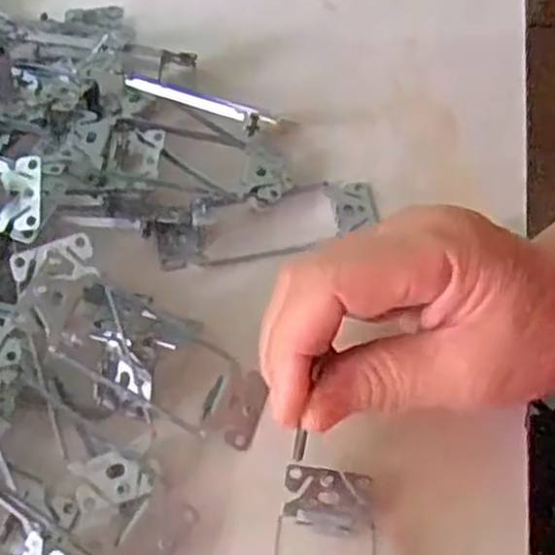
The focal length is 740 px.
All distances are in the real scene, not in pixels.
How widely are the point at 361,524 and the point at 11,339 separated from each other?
153 millimetres

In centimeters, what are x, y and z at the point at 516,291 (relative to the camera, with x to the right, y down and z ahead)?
(8.2, 0.4, 25.6)

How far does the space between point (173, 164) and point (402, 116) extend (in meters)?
0.128

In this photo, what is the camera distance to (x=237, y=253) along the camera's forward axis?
353mm

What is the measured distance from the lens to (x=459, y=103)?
15.54 inches

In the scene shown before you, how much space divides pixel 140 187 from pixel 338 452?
0.153m

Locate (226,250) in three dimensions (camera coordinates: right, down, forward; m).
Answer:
(-0.024, -0.013, 0.354)

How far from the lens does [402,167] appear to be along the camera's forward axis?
0.378 m

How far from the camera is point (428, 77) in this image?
0.410 metres

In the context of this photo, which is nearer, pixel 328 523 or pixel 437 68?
pixel 328 523

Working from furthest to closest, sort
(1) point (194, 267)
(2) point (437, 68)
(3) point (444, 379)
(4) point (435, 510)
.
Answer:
(2) point (437, 68)
(1) point (194, 267)
(4) point (435, 510)
(3) point (444, 379)

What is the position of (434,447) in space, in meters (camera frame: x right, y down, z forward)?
(0.062, 0.067, 0.299)

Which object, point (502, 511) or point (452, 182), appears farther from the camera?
point (452, 182)

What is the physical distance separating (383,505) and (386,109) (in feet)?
0.693

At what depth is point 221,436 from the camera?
11.98 inches

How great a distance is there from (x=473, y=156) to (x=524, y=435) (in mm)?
144

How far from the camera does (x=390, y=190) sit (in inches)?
14.61

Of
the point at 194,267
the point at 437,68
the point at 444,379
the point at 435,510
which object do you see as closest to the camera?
the point at 444,379

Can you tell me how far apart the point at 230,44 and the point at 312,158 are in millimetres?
101

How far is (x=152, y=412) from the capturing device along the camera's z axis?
30.1 cm

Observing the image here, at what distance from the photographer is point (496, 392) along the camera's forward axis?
26.1cm

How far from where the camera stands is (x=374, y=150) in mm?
387

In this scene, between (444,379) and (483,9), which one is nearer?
(444,379)
